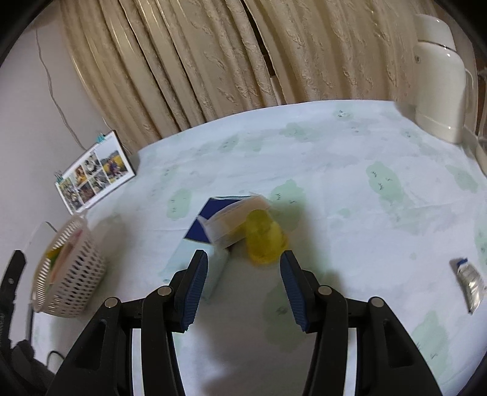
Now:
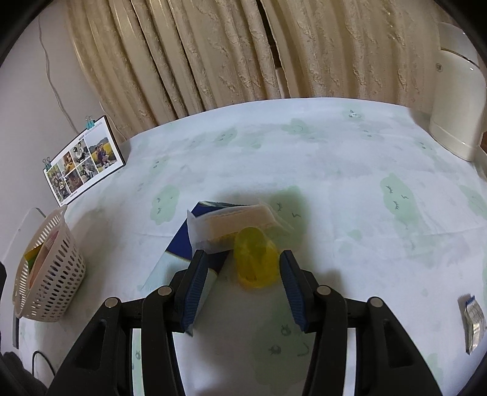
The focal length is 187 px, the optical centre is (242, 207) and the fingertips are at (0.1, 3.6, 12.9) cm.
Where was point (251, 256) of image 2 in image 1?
[258, 235]
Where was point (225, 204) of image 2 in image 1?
[232, 197]
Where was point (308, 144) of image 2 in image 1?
[302, 144]
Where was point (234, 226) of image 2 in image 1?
[240, 217]
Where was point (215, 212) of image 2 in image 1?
[222, 210]
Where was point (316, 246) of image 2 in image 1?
[310, 224]
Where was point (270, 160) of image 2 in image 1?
[269, 160]
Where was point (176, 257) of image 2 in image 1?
[195, 242]
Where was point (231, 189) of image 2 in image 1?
[237, 186]
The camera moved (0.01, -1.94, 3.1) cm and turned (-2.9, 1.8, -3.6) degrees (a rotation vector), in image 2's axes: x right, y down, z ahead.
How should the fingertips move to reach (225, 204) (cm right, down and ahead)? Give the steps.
In image 1: (232, 197)
Lens distortion: small
With the camera's turn undone = (232, 197) rotated by (2.9, -1.8, 3.6) degrees = (227, 187)
Shift in y = 187 - 204 = -17 px
Pixels from centre = 187 - 207 = -20 px
Depth = (focal length * move down - pixels from centre * move ahead) / shift = (187 * (-1.94) - (-20) * 3.1) / (-17) = (-362.78 - (-62)) / (-17) = -300.78 / (-17) = 17.7 cm
Right of the camera = (x - centre x) * depth / focal length = (225 - 242) * 17.7 / 187 = -1.6 cm
Down from the camera = (y - centre y) * depth / focal length = (204 - 207) * 17.7 / 187 = -0.3 cm
From the fingertips = (right, down, depth) - fingertips = (-1.6, -0.3, 17.7) - (0.1, 3.6, 12.9) = (-1.7, -3.9, 4.8) cm
Between the fingers? no
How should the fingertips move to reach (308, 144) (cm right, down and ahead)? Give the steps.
In image 1: (302, 144)
Lens distortion: small
With the camera's turn undone = (302, 144) rotated by (2.9, -1.8, 3.6) degrees = (301, 138)
Shift in x = 301 - 308 = -7 px, too small to triangulate
Estimated depth ≈ 23.6 cm
Right of the camera ≈ 9.0 cm
Down from the camera ≈ -8.6 cm
From the fingertips = (right, down, depth) - fingertips = (9.0, -8.6, 23.6) - (0.1, 3.6, 12.9) = (8.9, -12.2, 10.7) cm
Between the fingers? no
